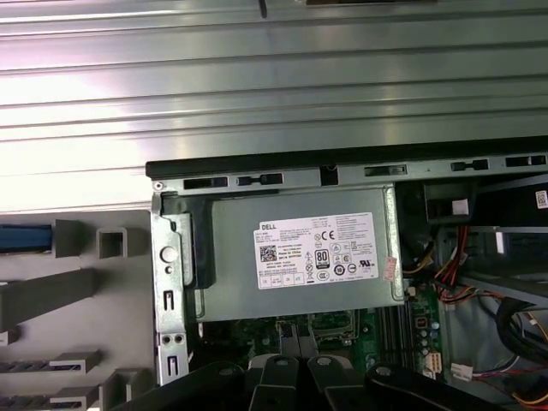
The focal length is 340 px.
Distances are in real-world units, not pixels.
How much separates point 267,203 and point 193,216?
47mm

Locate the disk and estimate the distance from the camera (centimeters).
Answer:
[24, 239], 28.9 centimeters

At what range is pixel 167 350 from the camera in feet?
0.64

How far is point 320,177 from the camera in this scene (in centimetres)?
20.9

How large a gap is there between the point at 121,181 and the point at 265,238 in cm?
23.3

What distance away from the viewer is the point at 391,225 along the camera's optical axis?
0.716ft

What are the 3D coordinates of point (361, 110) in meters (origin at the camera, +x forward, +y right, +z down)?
(0.386, 0.100, -0.113)

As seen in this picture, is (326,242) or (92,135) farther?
(92,135)

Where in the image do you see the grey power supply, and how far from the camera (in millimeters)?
(299, 257), 216 millimeters

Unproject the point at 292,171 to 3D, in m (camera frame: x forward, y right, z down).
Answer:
(0.208, 0.011, -0.024)

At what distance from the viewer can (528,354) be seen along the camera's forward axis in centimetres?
31.9

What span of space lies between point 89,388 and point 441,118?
0.48 metres

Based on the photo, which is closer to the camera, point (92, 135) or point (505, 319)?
point (505, 319)

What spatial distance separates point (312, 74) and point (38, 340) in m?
0.42

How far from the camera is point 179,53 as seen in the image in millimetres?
383

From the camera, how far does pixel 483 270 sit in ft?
1.12

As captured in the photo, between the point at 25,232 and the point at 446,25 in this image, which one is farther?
the point at 446,25

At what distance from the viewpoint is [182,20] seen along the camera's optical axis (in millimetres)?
385

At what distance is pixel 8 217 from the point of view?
366 mm
